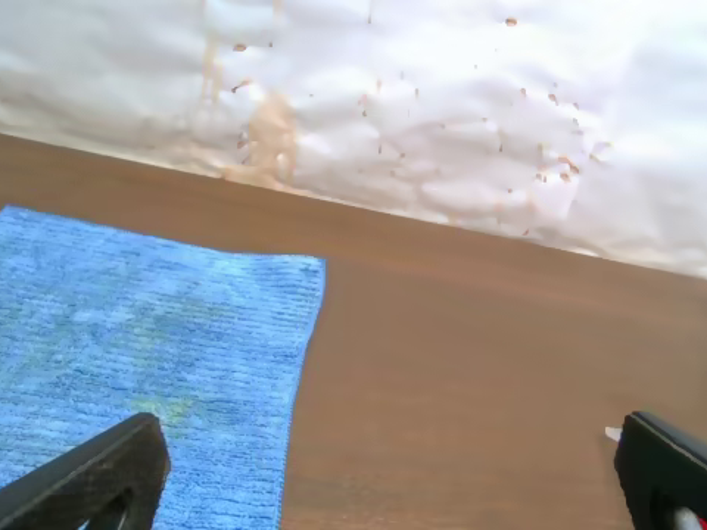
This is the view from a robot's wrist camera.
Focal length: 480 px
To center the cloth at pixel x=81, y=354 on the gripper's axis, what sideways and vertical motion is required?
20.7 cm left, 11.6 cm down

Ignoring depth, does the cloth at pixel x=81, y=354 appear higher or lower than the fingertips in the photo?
higher

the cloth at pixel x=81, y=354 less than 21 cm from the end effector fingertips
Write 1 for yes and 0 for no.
0

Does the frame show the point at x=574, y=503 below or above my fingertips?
below

